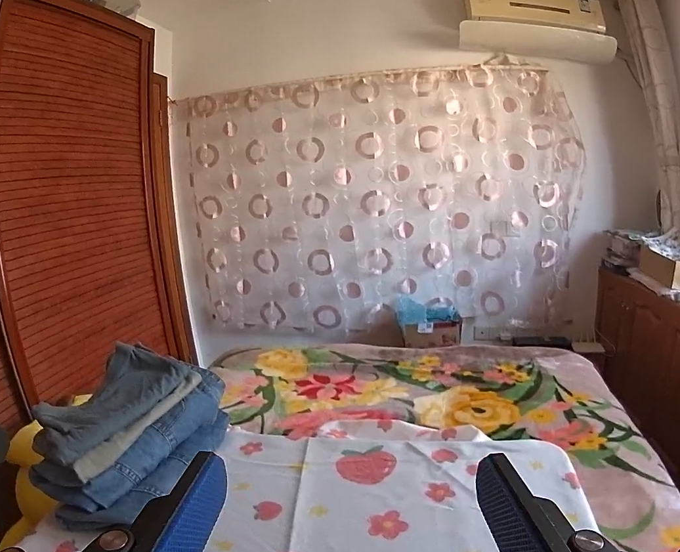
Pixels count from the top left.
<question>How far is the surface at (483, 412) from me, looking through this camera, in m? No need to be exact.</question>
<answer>About 1.08 meters</answer>
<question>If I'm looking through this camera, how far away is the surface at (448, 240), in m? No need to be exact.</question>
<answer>About 2.16 meters</answer>
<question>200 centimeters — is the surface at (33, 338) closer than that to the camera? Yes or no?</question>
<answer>Yes</answer>
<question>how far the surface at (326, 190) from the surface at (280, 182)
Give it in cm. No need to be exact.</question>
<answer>About 28 centimeters</answer>
